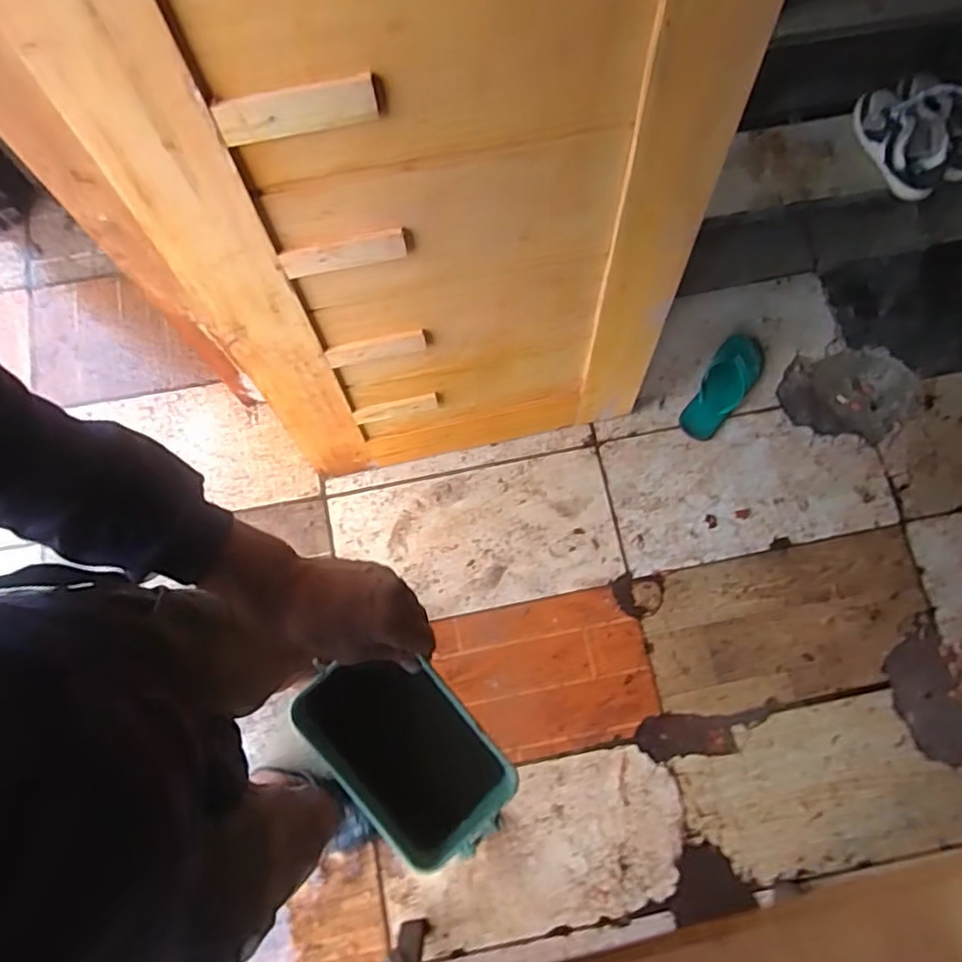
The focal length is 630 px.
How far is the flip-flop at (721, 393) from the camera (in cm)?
141.6
